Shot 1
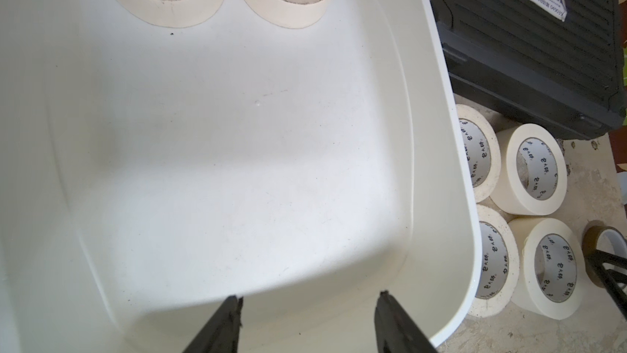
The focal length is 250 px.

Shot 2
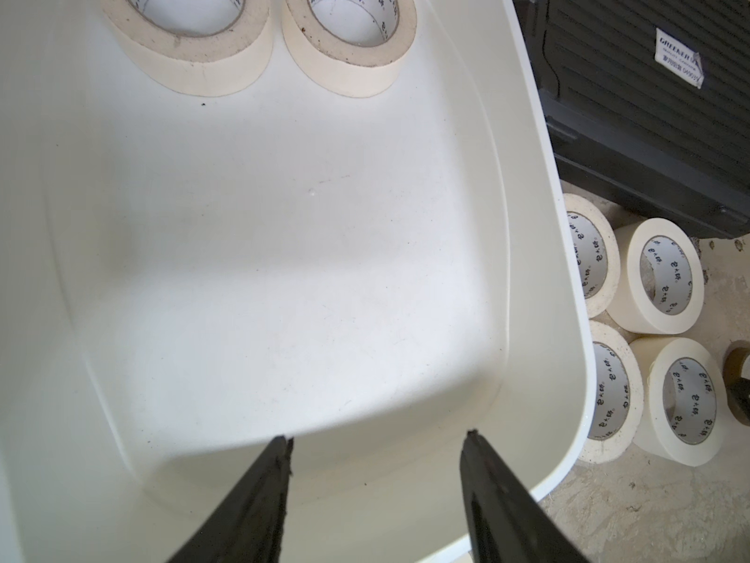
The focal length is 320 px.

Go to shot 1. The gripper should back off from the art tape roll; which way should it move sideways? left
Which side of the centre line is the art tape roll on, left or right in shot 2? right
